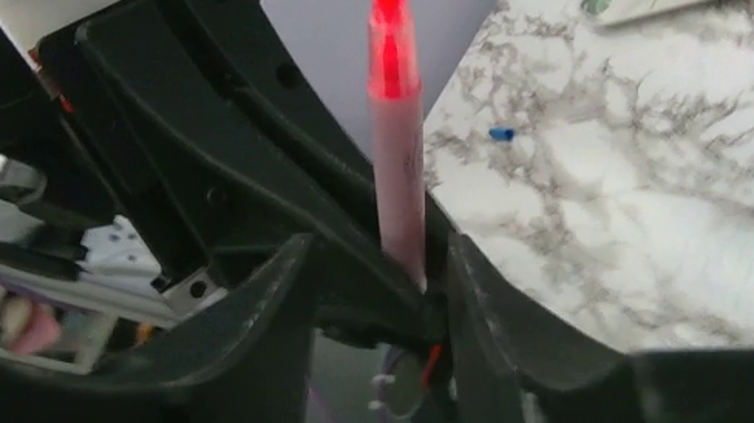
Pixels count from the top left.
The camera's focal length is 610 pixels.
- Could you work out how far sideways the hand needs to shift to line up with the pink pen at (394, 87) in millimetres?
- Right: 4 mm.
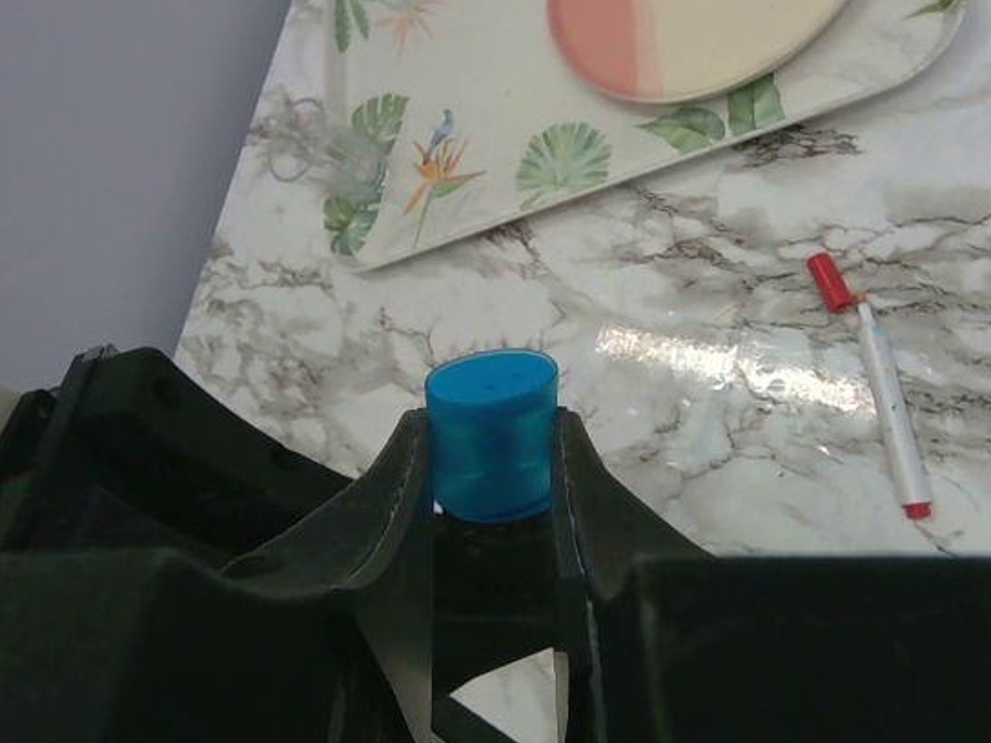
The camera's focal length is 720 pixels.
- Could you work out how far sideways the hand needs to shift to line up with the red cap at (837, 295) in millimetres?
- Right: 165 mm.
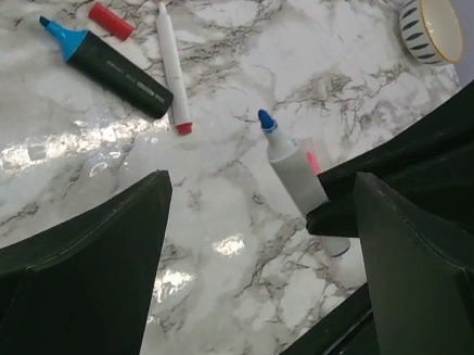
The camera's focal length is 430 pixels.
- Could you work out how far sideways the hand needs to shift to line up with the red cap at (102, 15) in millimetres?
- Left: 118 mm.
